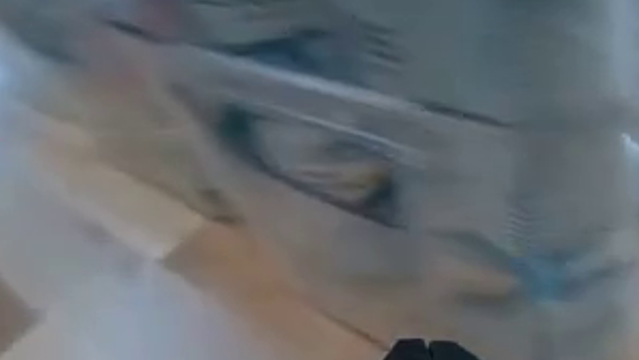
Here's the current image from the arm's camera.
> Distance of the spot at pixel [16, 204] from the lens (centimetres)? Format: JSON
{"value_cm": 36.0}
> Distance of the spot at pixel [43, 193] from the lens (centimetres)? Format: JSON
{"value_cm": 36.0}
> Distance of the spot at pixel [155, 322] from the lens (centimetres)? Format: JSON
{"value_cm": 25.7}
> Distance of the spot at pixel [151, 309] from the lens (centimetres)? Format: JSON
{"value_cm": 26.3}
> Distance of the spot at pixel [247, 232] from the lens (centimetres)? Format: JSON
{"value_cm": 28.3}
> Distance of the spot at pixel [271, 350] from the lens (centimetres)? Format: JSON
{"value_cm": 22.8}
